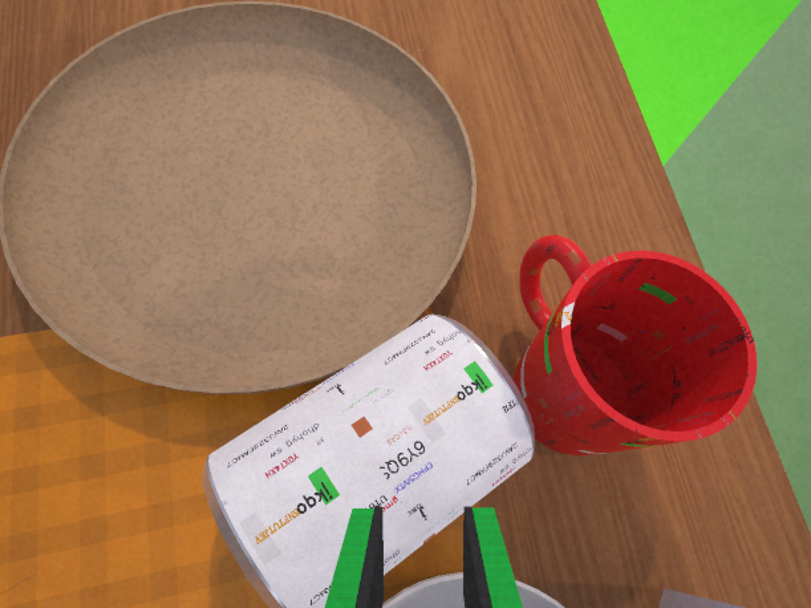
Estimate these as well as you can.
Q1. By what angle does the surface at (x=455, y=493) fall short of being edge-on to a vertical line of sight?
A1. about 39°

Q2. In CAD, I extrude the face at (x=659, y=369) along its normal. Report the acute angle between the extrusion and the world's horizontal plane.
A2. about 3°

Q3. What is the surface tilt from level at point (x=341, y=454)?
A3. about 6°

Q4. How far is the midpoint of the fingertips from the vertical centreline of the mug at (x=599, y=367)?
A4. about 11.0 centimeters

